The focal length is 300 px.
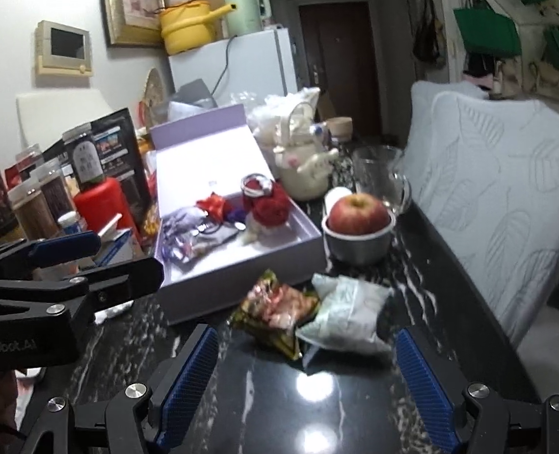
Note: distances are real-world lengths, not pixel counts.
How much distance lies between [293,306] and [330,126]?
2.539 feet

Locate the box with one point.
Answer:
(245, 285)

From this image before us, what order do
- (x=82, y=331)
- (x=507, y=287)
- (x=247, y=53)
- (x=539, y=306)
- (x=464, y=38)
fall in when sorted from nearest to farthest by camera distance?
(x=82, y=331)
(x=539, y=306)
(x=507, y=287)
(x=247, y=53)
(x=464, y=38)

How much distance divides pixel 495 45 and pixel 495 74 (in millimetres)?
213

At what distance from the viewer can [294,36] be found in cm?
331.7

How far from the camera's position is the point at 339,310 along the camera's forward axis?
26.0cm

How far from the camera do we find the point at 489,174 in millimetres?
425

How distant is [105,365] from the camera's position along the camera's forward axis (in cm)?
30.3

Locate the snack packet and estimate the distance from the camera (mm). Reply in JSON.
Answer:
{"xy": [277, 312], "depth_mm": 287}

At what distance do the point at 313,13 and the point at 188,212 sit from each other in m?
3.89

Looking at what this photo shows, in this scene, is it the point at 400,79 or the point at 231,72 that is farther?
the point at 400,79

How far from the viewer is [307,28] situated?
129.78 inches

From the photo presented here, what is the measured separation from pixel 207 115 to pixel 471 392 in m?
0.69

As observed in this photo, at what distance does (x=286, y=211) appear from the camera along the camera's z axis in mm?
453

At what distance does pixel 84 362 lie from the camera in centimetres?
30.9

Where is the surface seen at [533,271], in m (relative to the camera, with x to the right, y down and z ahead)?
(0.341, 0.054, 0.299)

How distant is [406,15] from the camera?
241.6cm

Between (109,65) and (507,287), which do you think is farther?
(109,65)

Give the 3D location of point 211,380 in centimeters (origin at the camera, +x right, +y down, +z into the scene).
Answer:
(-7.2, 15.3, 27.2)

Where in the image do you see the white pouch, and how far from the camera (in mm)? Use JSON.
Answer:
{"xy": [348, 317], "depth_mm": 253}
